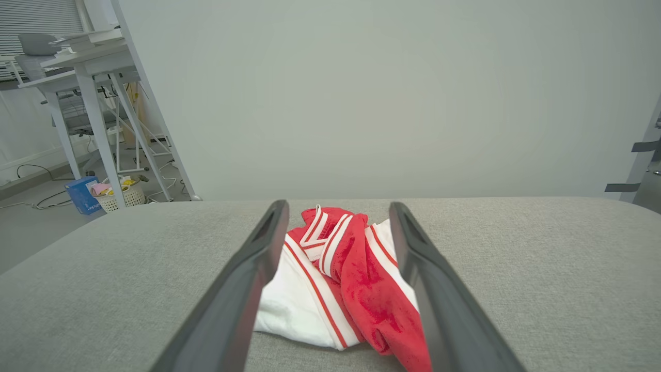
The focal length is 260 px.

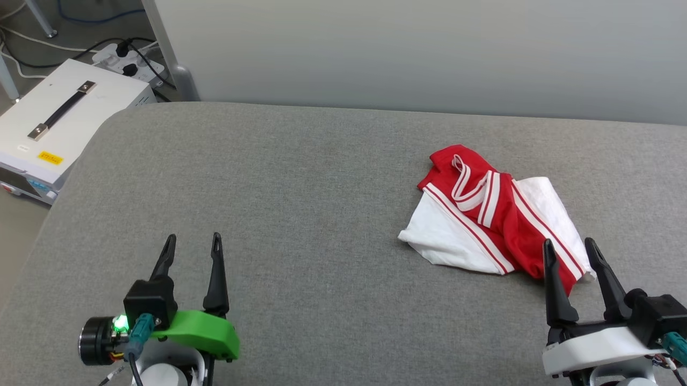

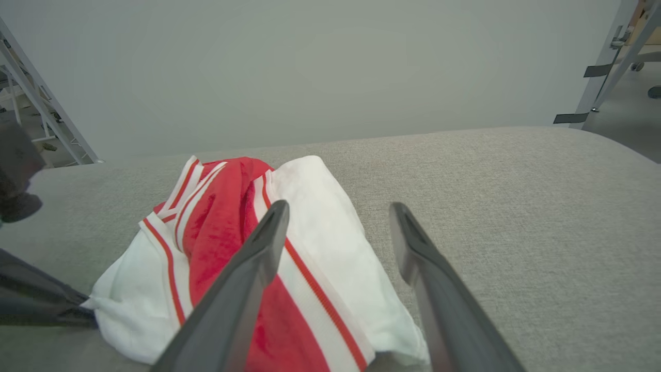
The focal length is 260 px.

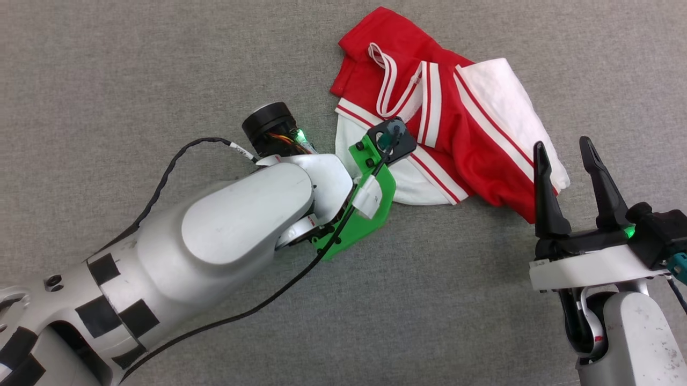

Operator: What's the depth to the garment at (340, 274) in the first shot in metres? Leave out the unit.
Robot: 0.232
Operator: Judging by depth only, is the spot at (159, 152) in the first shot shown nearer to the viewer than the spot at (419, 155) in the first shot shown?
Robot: No
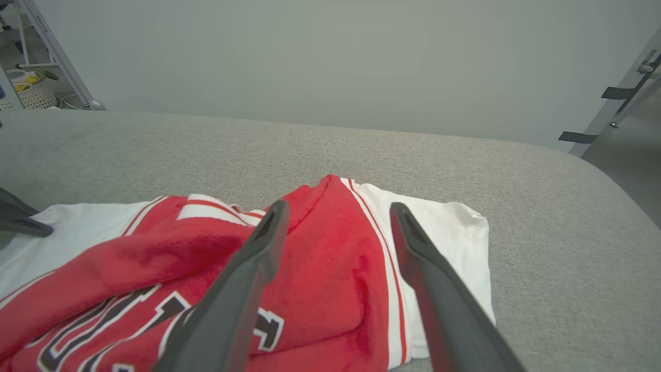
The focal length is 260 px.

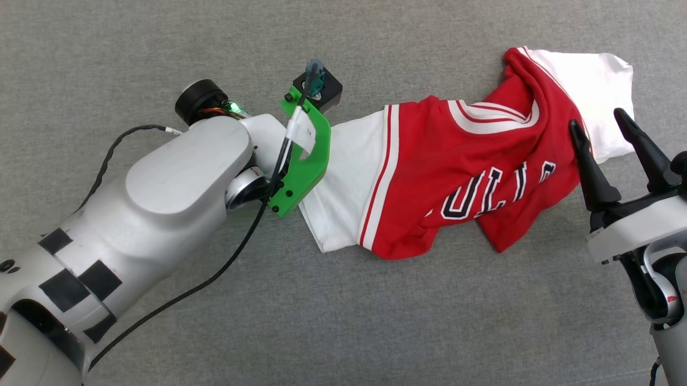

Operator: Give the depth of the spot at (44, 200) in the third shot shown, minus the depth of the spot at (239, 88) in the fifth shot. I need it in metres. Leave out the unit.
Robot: -0.244
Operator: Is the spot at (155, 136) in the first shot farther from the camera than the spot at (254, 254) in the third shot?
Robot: Yes
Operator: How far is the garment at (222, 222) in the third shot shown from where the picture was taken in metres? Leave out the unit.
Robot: 0.149
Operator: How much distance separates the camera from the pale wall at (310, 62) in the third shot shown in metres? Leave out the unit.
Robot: 0.477
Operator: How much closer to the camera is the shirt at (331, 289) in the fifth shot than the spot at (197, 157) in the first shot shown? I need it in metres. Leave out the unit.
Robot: 0.654
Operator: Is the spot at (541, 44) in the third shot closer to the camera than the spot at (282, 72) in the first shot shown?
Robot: Yes
